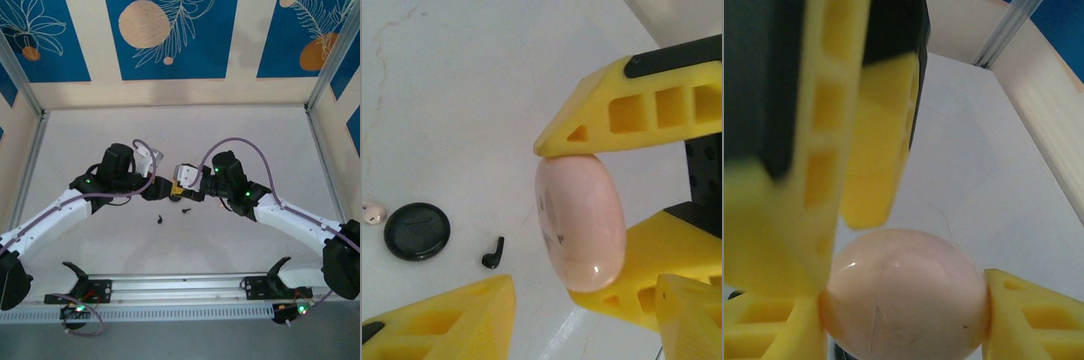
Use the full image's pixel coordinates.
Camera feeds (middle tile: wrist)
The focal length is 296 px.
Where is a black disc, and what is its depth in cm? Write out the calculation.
Location: (417, 231)
Opposite edges: (417, 202), (417, 261)
Apparent size = 261 − 202 = 59 px
Actual size ≈ 4.8 cm
Distance = focal length × actual size / apparent size = 296 × 4.8 / 59 = 24.1 cm
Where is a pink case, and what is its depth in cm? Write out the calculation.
Location: (580, 220)
Opposite edges: (570, 155), (593, 291)
Apparent size = √((593 − 570)² + (291 − 155)²) = 138 px
Actual size ≈ 4.1 cm
Distance = focal length × actual size / apparent size = 296 × 4.1 / 138 = 8.8 cm
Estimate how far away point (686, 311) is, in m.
0.07
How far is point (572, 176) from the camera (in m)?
0.08
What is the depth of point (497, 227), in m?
0.29
